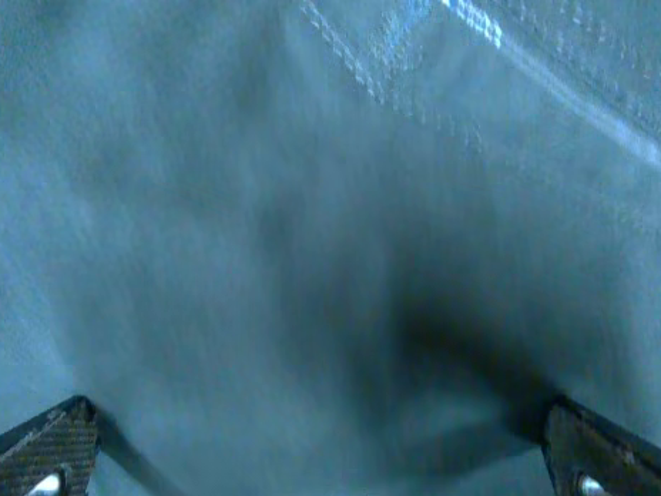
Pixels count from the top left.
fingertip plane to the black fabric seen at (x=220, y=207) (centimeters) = 1.5
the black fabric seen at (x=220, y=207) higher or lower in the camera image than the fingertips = higher
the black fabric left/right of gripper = left
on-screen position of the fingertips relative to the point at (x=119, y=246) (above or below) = below
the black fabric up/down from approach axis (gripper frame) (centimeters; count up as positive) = 4.1
